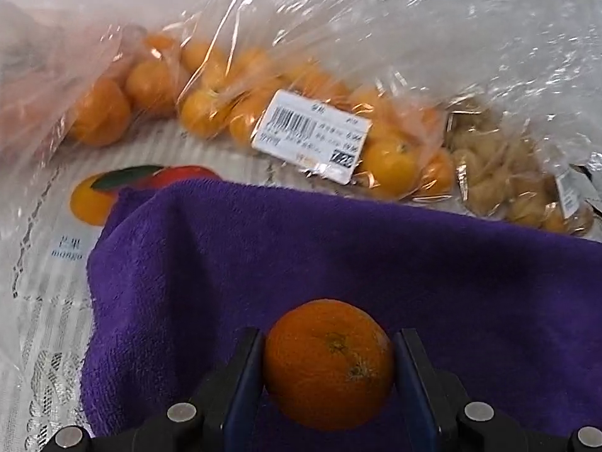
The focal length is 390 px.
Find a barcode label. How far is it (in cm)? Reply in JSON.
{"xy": [313, 137], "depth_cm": 20.4}
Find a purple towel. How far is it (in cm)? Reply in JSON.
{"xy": [461, 282], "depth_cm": 18.4}
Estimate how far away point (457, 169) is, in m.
0.23
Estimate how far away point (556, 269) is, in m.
0.19
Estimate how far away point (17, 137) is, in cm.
13.3
